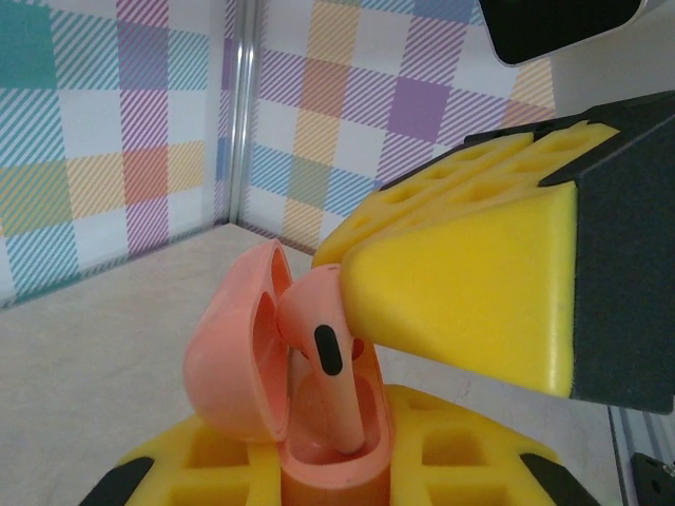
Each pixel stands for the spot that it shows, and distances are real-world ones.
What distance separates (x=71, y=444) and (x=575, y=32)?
0.456m

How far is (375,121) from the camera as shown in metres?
0.714

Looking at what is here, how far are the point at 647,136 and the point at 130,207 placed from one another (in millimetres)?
709

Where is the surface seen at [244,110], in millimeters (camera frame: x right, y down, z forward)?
(-168, -277, 793)

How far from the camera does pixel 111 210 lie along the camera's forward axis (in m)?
0.635

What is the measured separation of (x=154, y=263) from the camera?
66.7 cm

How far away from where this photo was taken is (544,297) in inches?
2.47

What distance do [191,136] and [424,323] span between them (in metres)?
0.752

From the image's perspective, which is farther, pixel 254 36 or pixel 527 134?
pixel 254 36

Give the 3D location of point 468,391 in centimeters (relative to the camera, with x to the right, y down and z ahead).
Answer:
(17.5, 17.5, 52.5)

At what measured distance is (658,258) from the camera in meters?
0.067

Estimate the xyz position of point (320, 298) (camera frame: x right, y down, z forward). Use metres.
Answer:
(-0.002, 0.007, 0.069)

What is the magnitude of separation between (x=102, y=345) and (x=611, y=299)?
21.01 inches

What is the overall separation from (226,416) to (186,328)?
513 mm

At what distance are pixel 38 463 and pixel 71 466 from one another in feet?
0.087

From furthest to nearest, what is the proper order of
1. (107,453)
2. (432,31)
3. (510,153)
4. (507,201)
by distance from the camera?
1. (432,31)
2. (107,453)
3. (510,153)
4. (507,201)

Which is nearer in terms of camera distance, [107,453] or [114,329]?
[107,453]

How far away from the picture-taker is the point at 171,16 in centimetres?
61.7

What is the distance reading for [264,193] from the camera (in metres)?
0.866

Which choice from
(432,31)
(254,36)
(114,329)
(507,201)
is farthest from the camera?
(254,36)

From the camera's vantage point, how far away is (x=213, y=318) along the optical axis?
0.212ft

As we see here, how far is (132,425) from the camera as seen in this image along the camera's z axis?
396 mm
